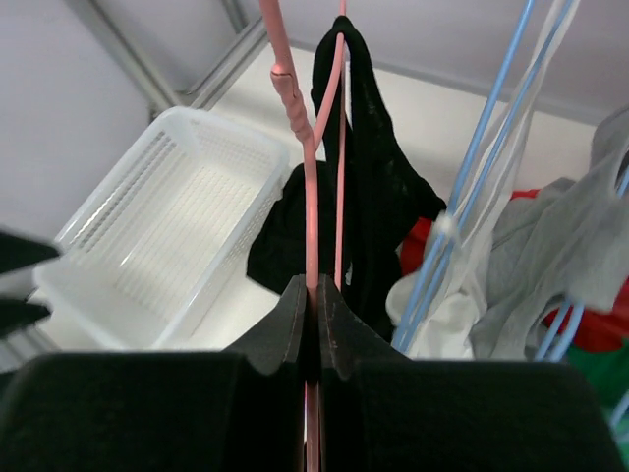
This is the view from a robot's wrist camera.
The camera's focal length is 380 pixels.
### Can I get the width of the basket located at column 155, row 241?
13.7in

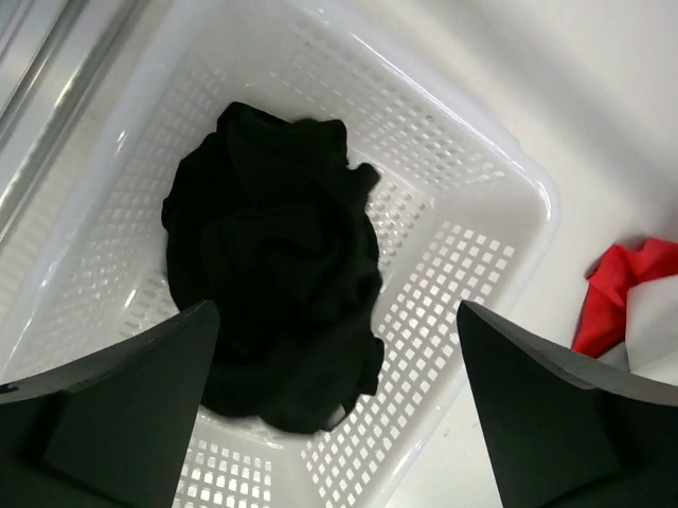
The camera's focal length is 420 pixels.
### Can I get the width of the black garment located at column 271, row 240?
5.7in

